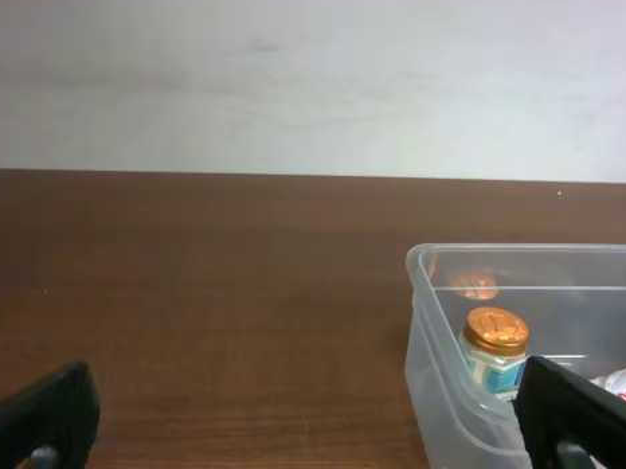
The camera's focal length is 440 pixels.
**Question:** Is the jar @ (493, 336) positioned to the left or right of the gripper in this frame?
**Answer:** right

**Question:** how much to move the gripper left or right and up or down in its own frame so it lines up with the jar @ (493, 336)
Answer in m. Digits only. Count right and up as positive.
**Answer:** 0.111, -0.104

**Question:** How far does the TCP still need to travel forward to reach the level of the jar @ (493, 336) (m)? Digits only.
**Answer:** 0.139

